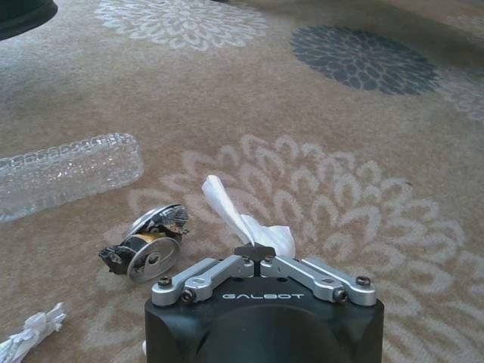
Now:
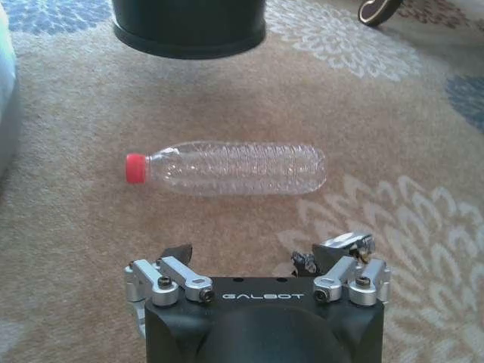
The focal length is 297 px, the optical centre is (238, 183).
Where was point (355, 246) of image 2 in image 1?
[152, 222]
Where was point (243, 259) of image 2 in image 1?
[62, 273]
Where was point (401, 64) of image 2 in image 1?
[247, 29]
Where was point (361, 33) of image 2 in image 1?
[206, 9]
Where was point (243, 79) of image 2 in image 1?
[69, 84]
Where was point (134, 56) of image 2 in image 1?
out of view
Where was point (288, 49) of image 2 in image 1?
[124, 41]
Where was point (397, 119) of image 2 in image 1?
[241, 82]
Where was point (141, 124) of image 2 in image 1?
out of view
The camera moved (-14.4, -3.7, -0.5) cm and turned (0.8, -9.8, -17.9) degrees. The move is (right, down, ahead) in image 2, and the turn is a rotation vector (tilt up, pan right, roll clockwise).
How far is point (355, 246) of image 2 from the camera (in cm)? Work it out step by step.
Match in image 1: (152, 222)
Lens distortion: small
Corrected for the turn = (152, 222) rotated by (-0.8, 9.8, 17.9) degrees = (196, 205)
Shift in x = 196 - 355 = -159 px
Pixels from centre = 196 - 238 = -42 px
Depth = (focal length × move right - pixels from centre × move ahead) / shift = (297 × (-14.4) - (-42) × (-0.5)) / (-159) = (-4276.8 - 21) / (-159) = -4297.8 / (-159) = 27.0 cm
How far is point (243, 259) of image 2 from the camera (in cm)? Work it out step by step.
Match in image 1: (62, 273)
Lens distortion: small
Corrected for the turn = (62, 273) rotated by (-0.8, 9.8, 17.9) degrees = (106, 223)
Shift in x = 106 - 243 = -137 px
Pixels from centre = 106 - 238 = -132 px
Depth = (focal length × move right - pixels from centre × move ahead) / shift = (297 × (-14.4) - (-132) × (-0.5)) / (-137) = (-4276.8 - 66) / (-137) = -4342.8 / (-137) = 31.7 cm
